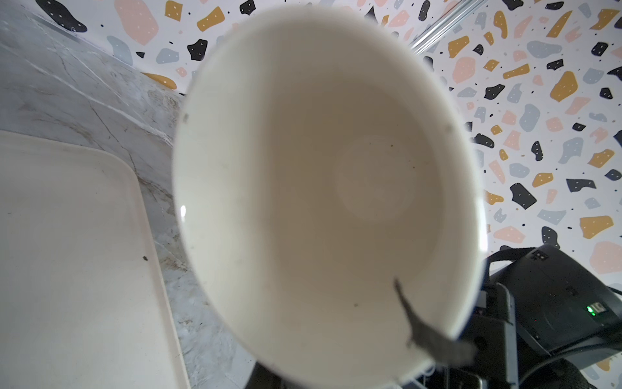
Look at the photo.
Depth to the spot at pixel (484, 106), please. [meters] 0.570
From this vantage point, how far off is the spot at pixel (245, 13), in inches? 15.8
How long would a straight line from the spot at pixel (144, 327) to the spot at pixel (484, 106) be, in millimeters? 777
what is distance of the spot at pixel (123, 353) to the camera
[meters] 0.188
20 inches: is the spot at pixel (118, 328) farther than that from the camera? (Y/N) N.
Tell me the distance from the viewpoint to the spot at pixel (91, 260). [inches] 7.9
